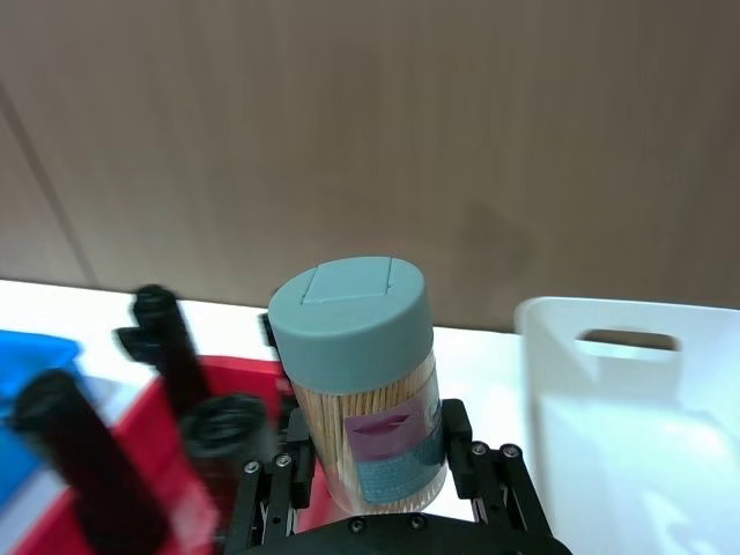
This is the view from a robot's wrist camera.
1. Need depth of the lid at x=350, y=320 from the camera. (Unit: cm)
Approx. 11.5 cm.
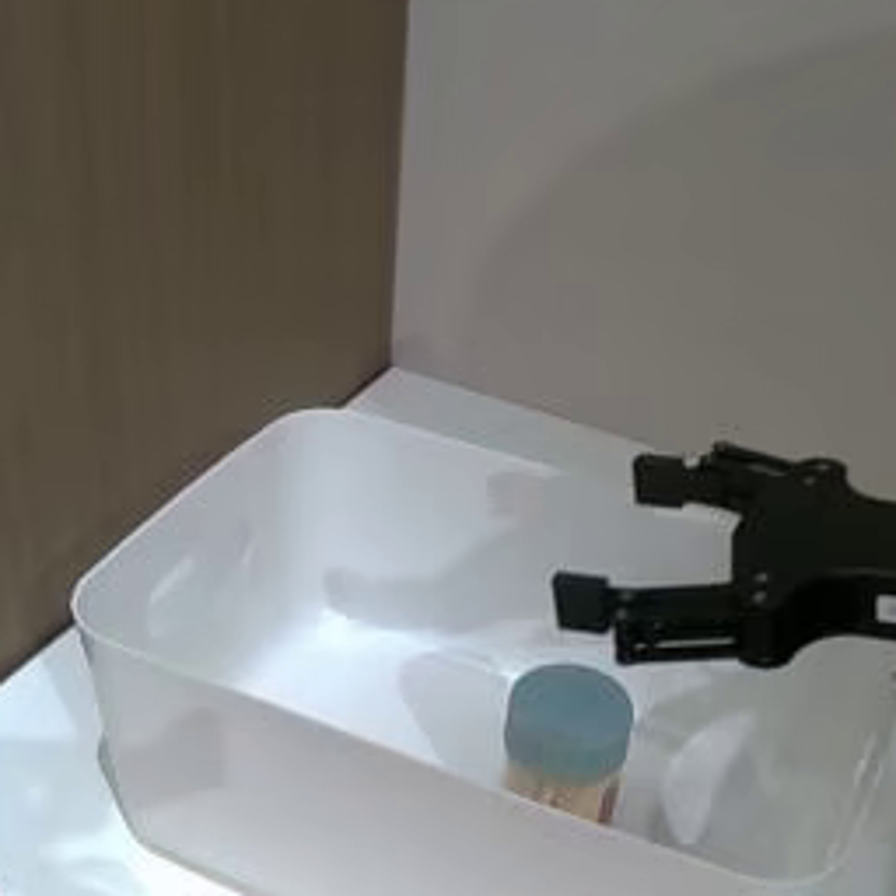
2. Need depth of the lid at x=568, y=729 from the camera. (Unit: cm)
Approx. 53.5 cm.
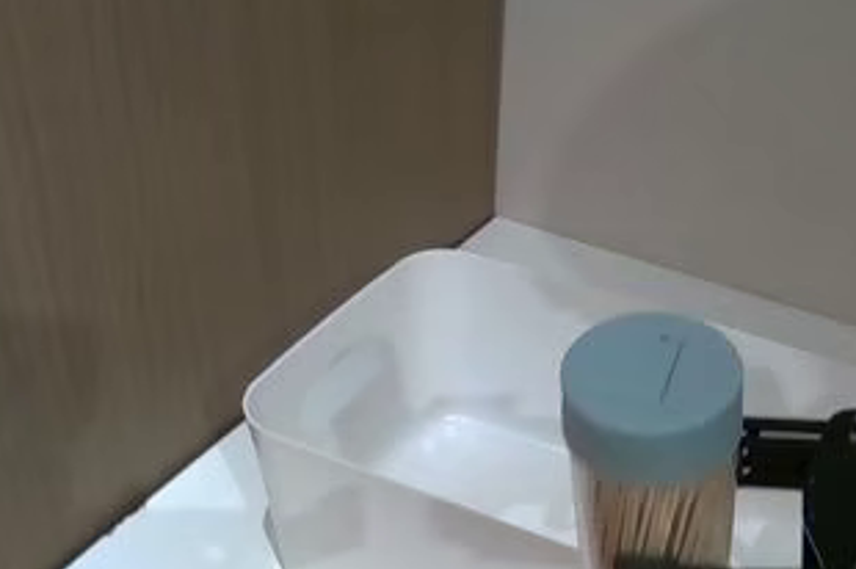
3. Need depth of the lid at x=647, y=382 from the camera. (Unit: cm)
Approx. 28.8 cm.
